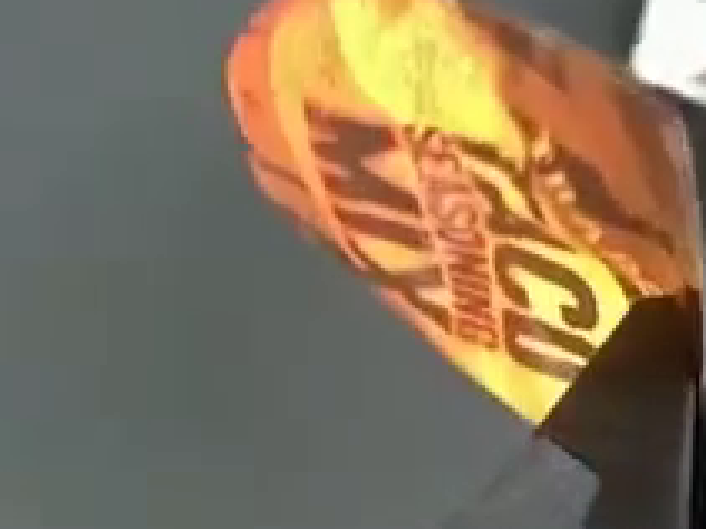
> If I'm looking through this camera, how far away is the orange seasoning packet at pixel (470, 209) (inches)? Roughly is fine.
I'd say 5 in.
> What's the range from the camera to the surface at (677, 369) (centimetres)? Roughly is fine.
Maybe 8 cm.
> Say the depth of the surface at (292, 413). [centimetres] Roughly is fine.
Depth: 28 cm.
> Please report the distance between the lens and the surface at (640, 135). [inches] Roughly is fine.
Looks like 4 in.
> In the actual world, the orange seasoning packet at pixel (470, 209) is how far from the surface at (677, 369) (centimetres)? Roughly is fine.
About 4 cm, straight-line.
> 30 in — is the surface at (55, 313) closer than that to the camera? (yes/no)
Yes
